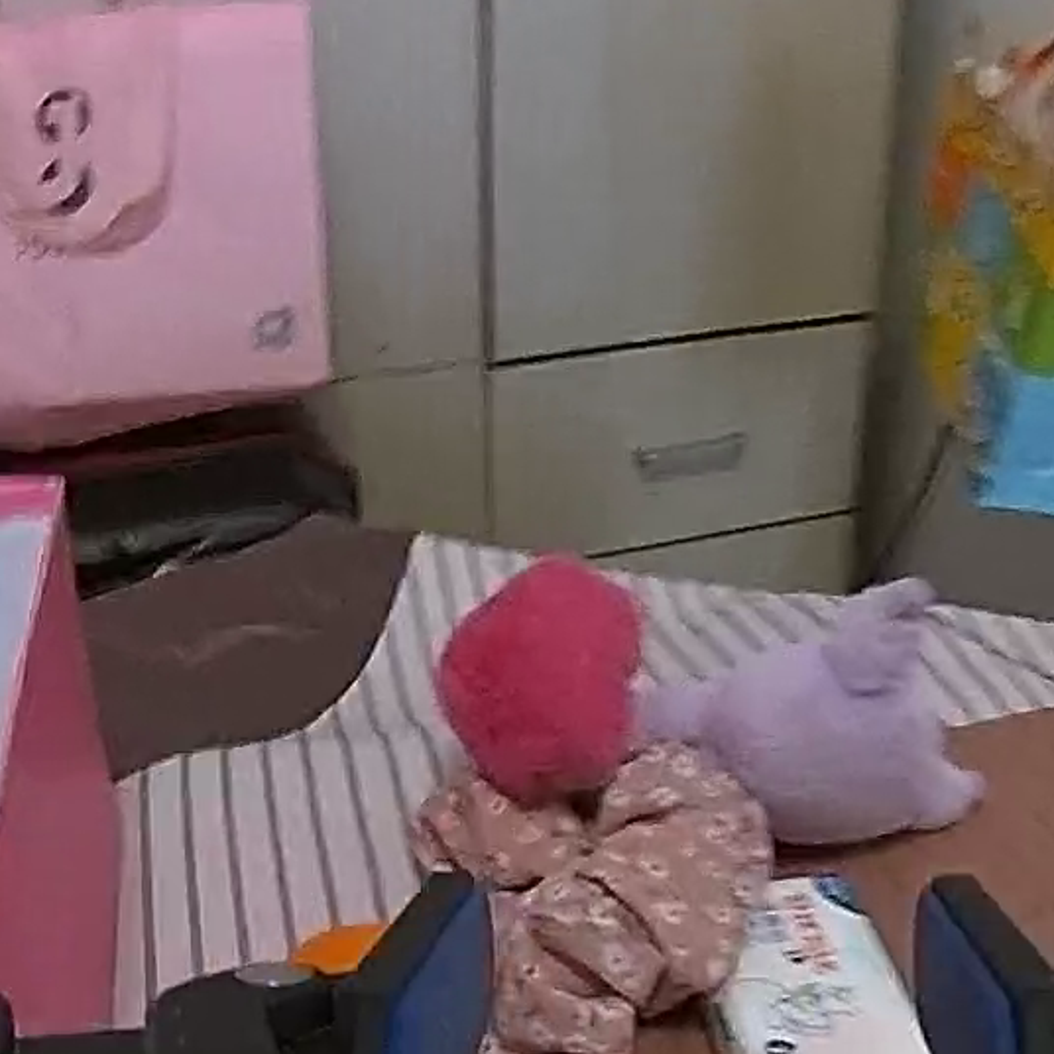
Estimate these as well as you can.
I'd like to know the width of the red pompom.
A) 31mm
B) 79mm
C) 19mm
D) 49mm
Answer: D
